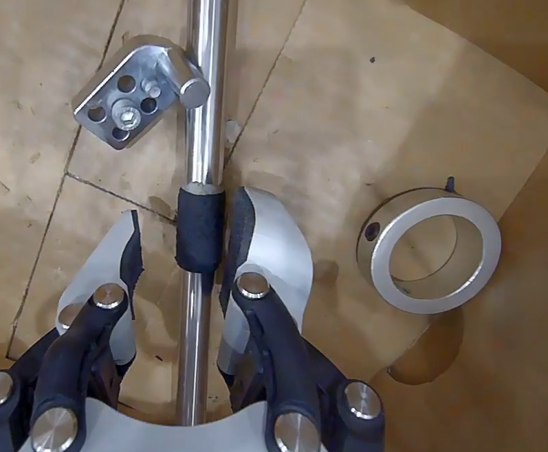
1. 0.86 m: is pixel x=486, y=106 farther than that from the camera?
nope
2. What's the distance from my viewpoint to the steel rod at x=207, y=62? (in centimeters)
40.6
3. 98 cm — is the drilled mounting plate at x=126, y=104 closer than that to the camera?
yep
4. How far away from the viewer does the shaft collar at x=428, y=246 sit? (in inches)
24.4
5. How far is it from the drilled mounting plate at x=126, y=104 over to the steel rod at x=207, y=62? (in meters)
0.119
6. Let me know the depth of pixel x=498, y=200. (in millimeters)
611
